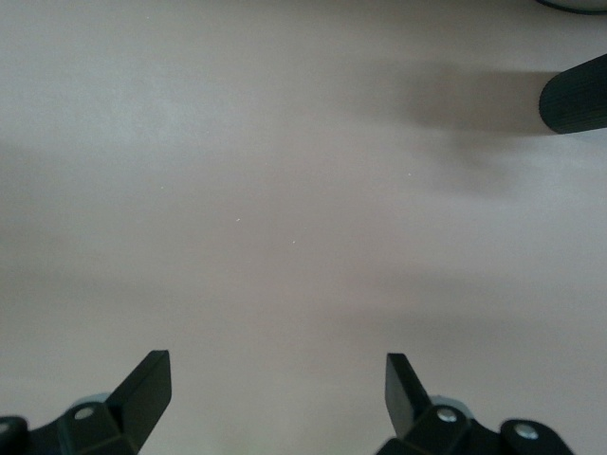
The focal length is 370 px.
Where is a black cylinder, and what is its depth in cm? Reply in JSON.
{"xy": [574, 97], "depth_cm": 49.4}
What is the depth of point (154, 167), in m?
0.58
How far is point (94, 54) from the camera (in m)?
0.55
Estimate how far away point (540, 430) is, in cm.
9.4
